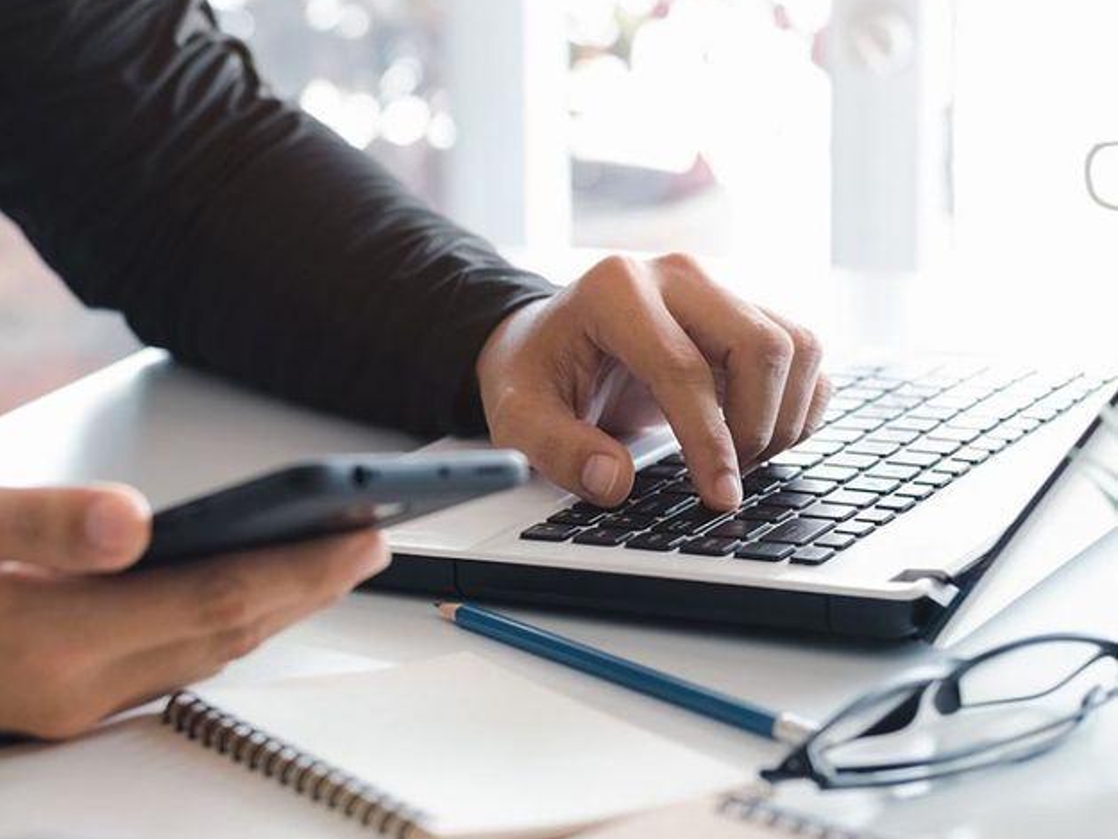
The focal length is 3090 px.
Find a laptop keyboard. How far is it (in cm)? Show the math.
Position in the image: (832, 466)
Opposite edges: (521, 535), (1101, 380)
Span in pixels = sqrt((1101 - 521)**2 + (535 - 380)**2) = 600 px
Real span ~ 21.0 cm
Depth = focal length * real span / span in pixels = 3090 * 21.0 / 600 = 108.2 cm
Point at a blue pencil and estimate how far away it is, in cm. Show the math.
Position in the image: (630, 673)
Opposite edges: (437, 605), (805, 737)
Span in pixels = sqrt((805 - 437)**2 + (737 - 605)**2) = 391 px
Real span ~ 11.6 cm
Depth = focal length * real span / span in pixels = 3090 * 11.6 / 391 = 91.7 cm
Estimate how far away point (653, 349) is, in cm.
109.5
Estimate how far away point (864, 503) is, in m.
1.026
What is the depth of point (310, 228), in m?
1.369
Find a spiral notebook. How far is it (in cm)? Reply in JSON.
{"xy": [304, 775], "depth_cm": 84.6}
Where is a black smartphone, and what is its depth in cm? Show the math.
Position in the image: (326, 500)
Opposite edges: (154, 535), (526, 464)
Span in pixels = sqrt((526 - 154)**2 + (535 - 464)**2) = 379 px
Real span ~ 10.0 cm
Depth = focal length * real span / span in pixels = 3090 * 10.0 / 379 = 81.5 cm
